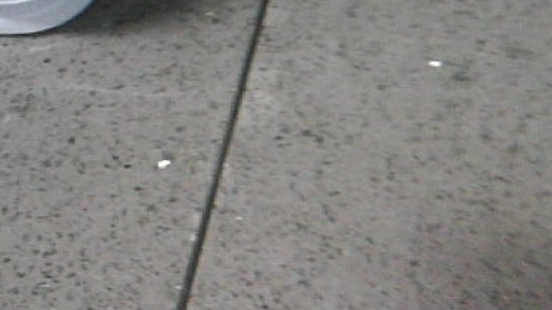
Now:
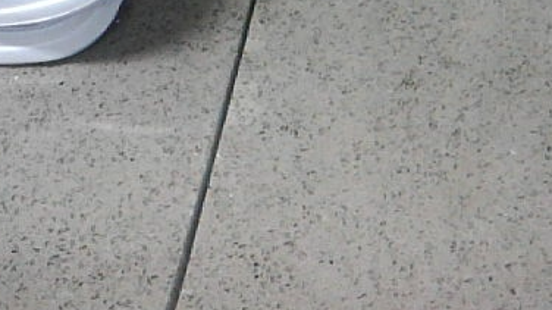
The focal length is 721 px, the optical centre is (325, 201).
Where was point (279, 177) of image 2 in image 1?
[297, 197]
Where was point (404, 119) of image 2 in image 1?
[452, 127]
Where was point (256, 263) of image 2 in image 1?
[264, 306]
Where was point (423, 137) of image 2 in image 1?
[473, 153]
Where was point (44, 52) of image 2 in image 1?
[25, 24]
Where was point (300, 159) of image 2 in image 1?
[322, 175]
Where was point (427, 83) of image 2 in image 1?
[486, 78]
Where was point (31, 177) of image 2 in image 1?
[13, 183]
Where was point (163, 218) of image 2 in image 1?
[161, 243]
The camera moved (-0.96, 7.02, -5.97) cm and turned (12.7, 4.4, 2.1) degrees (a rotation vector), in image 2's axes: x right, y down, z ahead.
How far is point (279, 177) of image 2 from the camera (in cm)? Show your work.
Same point in image 1: (297, 197)
Lens distortion: small
With the camera's turn undone = (297, 197) rotated by (-12.7, -4.4, -2.1) degrees = (243, 362)
Shift in y = 362 - 177 = 185 px
Pixels from centre = 362 - 201 = 161 px
Depth = (focal length * move down - pixels from centre * move ahead) / shift = (721 * 7.02 - 161 * (-5.97)) / 185 = (5061.42 - (-961.17)) / 185 = 6022.59 / 185 = 32.6 cm
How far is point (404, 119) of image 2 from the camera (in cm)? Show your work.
Same point in image 1: (452, 127)
Lens distortion: small
With the camera's turn undone = (452, 127) rotated by (-12.7, -4.4, -2.1) degrees = (396, 284)
Shift in y = 284 - 119 = 165 px
Pixels from centre = 284 - 201 = 83 px
Depth = (focal length * move down - pixels from centre * move ahead) / shift = (721 * 7.02 - 83 * (-5.97)) / 165 = (5061.42 - (-495.51)) / 165 = 5556.93 / 165 = 33.7 cm
